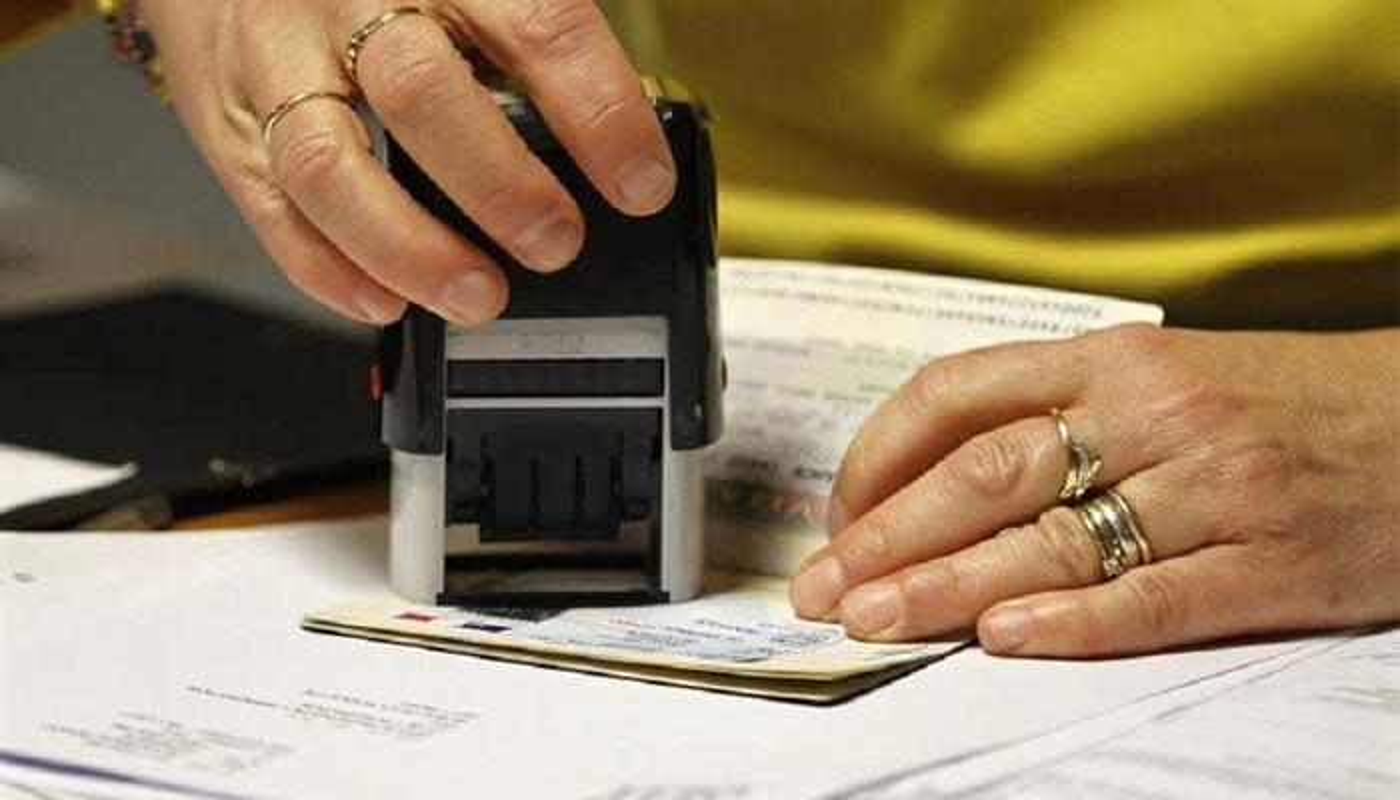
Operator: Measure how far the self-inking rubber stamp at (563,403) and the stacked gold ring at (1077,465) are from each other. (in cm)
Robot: 10.5 cm.
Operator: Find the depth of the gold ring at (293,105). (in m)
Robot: 0.714 m.
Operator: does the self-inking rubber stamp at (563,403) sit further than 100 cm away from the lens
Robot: No.
